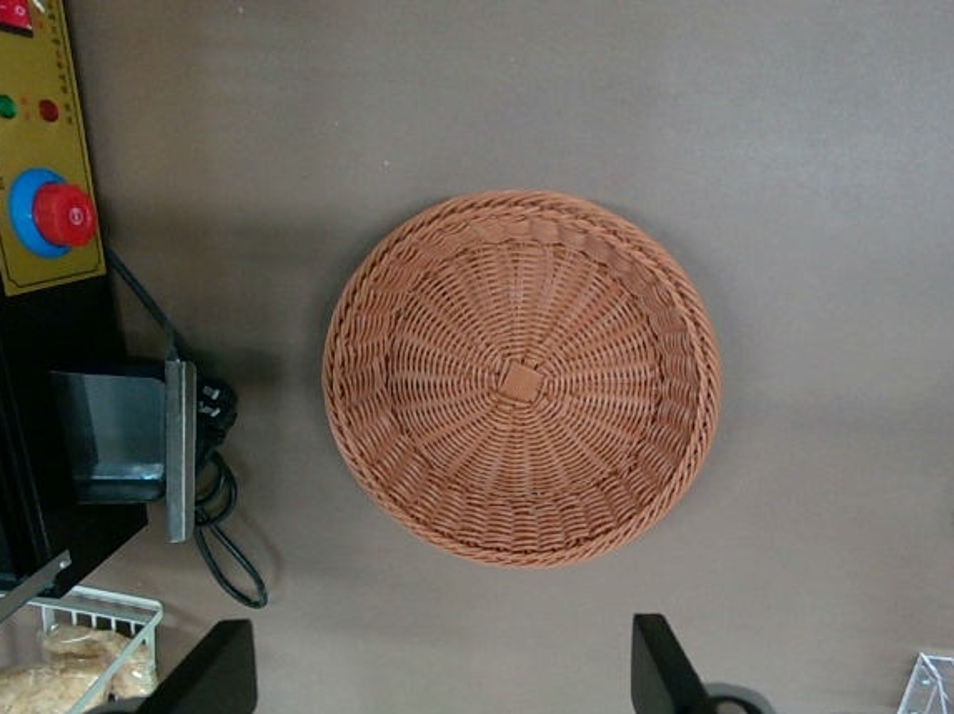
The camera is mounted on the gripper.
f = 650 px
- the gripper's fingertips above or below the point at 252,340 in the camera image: Below.
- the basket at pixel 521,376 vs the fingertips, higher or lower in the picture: Higher.
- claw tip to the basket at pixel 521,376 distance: 354 mm.
